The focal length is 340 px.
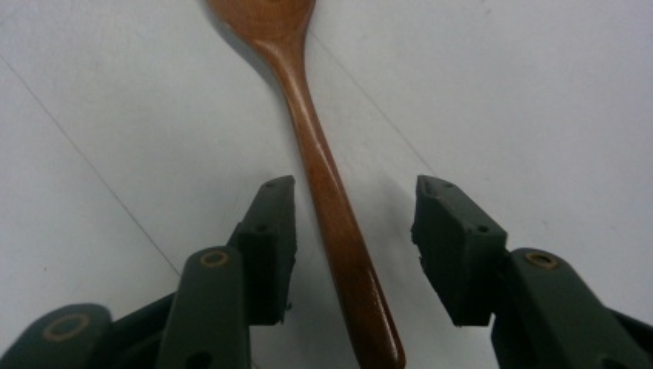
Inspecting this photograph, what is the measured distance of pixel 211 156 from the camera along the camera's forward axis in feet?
0.41

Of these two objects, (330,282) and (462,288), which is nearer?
(462,288)

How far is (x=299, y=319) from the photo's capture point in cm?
12.4

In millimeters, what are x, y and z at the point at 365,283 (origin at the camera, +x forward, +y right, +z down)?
(116, 14, 35)

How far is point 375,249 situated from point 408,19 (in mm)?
88

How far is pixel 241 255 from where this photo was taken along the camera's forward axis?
69mm

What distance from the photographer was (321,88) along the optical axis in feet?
0.41

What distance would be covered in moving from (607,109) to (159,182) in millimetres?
172

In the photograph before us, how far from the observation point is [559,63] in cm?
12.7

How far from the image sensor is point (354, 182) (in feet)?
0.41

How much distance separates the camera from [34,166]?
0.405 feet

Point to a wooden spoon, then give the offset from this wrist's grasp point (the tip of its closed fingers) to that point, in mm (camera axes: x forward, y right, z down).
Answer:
(322, 177), offset (4, -10, -9)

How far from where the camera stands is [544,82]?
12.7cm

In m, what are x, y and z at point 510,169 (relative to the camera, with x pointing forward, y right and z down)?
(0.126, 0.070, -0.005)

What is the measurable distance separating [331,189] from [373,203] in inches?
0.74

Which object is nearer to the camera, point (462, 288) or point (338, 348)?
point (462, 288)

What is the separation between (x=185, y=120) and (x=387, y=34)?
0.270 ft
